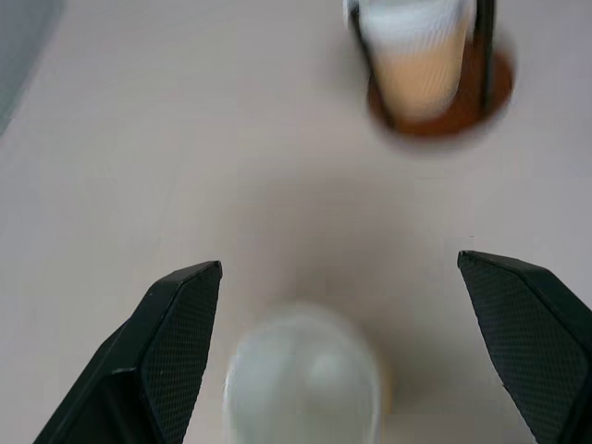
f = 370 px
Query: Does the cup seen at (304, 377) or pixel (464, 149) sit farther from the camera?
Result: pixel (464, 149)
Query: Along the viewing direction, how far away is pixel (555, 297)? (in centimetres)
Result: around 7.0 centimetres
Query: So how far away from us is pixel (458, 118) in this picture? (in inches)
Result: around 10.0 inches
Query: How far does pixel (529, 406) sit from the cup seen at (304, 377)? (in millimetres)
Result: around 159 millimetres
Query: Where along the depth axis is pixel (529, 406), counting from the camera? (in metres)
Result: around 0.073 metres
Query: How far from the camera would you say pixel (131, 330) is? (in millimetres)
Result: around 66 millimetres
